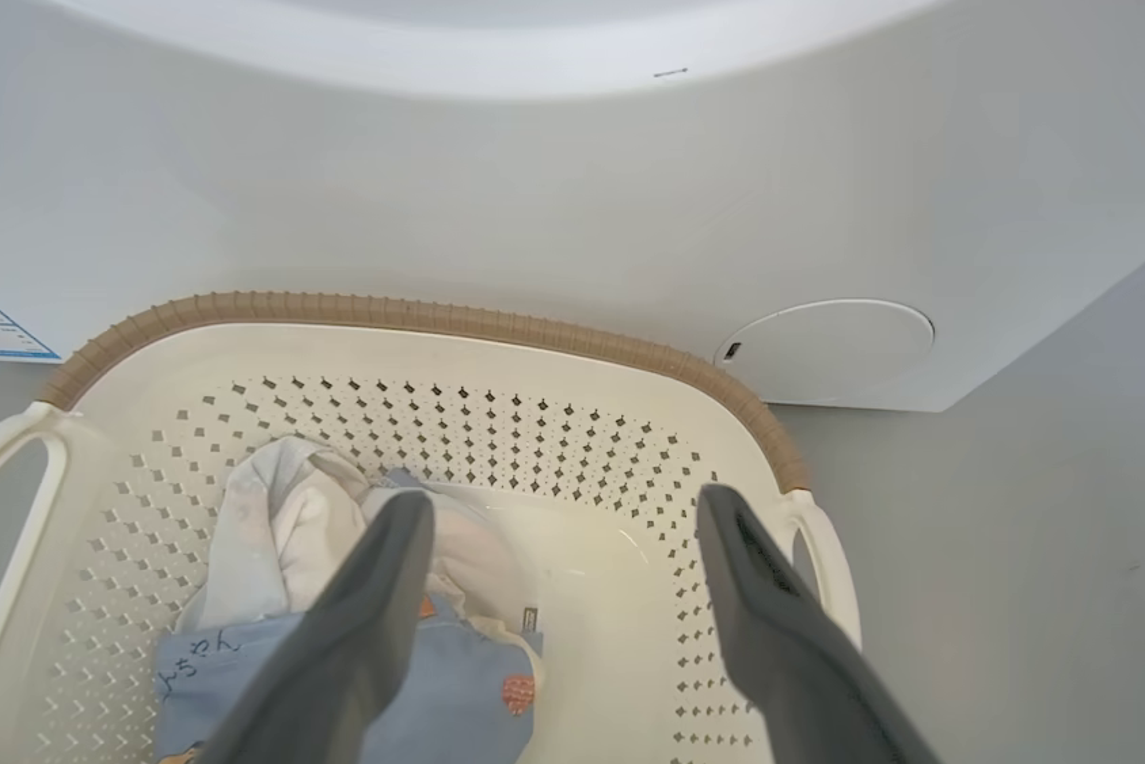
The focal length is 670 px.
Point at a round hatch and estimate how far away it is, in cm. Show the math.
Position in the image: (830, 345)
Endpoints: (715, 352), (929, 352)
Apparent size = 929 - 715 = 214 px
Real size ≈ 10.9 cm
Depth = focal length × real size / apparent size = 670 × 10.9 / 214 = 34.1 cm
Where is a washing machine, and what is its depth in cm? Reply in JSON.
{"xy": [531, 189], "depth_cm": 23.0}
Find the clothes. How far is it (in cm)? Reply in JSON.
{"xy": [448, 721], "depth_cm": 27.6}
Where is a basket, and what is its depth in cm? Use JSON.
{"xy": [395, 312], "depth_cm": 26.4}
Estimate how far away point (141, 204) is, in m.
0.234
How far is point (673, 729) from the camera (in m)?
0.312
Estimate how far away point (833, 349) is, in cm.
33.3
